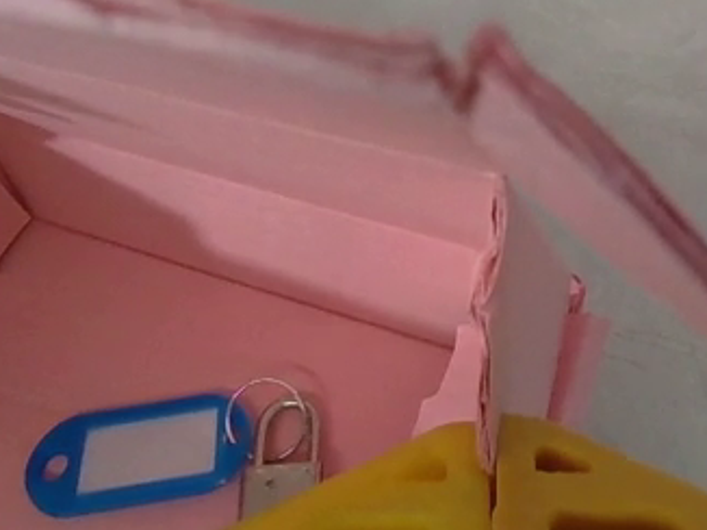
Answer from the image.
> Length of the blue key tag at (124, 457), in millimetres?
Around 50 millimetres, longest side.
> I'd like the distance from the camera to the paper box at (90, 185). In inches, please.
It's 7.5 inches away.
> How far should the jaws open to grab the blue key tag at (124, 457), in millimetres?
21 millimetres, roughly.
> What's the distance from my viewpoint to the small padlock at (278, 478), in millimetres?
About 183 millimetres.
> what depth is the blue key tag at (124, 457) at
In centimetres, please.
Roughly 18.5 centimetres from the viewpoint.
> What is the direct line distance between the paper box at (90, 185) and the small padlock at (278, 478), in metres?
Roughly 0.077 metres in a straight line.
